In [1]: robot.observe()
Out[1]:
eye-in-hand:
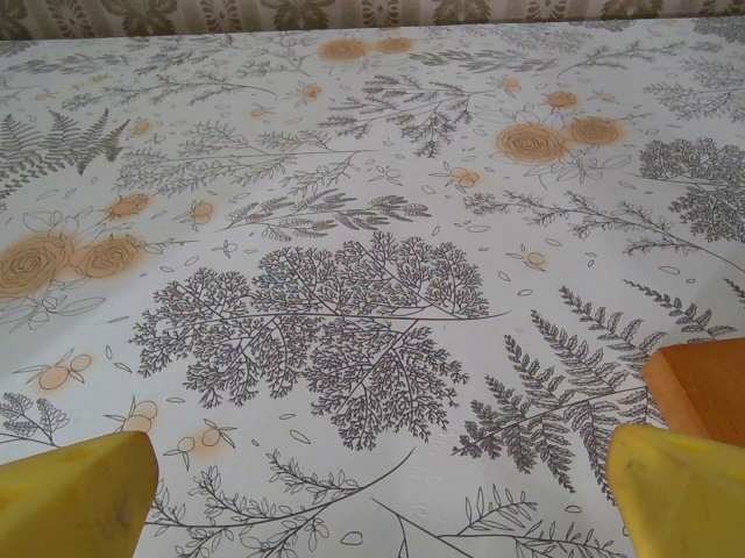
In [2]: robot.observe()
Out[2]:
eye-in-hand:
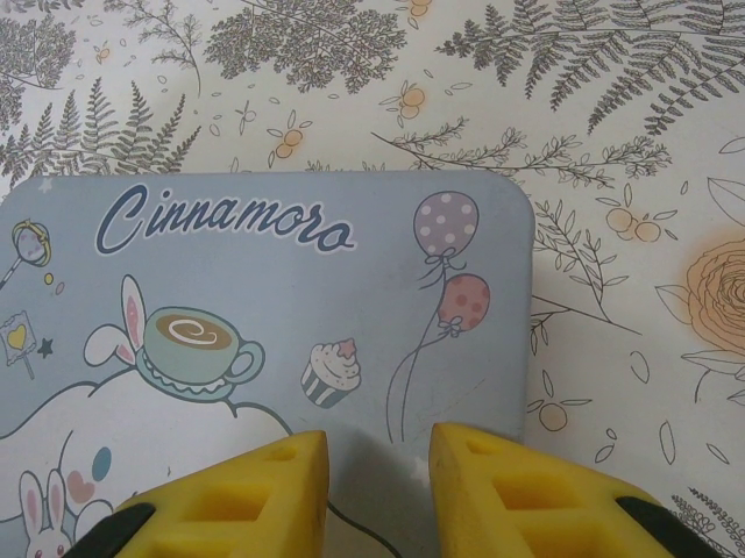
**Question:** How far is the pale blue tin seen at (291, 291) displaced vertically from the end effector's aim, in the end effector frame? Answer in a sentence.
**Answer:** Shift 21 mm up to line up.

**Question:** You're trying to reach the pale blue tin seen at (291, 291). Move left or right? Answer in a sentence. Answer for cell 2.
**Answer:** I'd say left.

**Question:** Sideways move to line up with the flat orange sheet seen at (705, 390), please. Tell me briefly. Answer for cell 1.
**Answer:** Close to 111 mm to the right.

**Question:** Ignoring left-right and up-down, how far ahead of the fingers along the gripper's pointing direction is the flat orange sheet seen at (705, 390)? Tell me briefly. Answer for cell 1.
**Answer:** 52 mm or so.

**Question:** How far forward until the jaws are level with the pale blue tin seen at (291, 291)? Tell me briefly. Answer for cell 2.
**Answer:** 32 mm.

